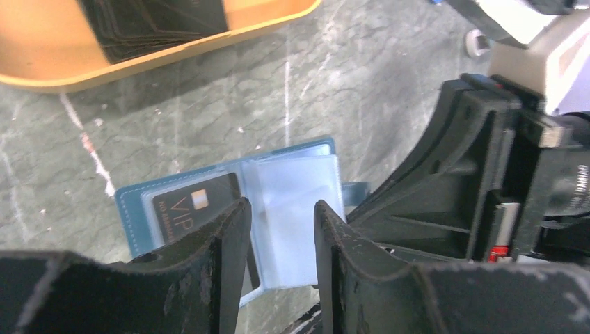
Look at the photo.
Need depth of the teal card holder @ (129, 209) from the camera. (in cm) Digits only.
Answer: 16.9
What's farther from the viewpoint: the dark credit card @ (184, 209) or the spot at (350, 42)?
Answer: spot at (350, 42)
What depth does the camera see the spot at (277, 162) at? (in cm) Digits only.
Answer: 19.5
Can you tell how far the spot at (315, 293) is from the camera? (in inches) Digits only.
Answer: 10.1
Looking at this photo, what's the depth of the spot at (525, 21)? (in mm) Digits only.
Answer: 135
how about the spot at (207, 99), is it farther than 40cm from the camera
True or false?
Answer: False.
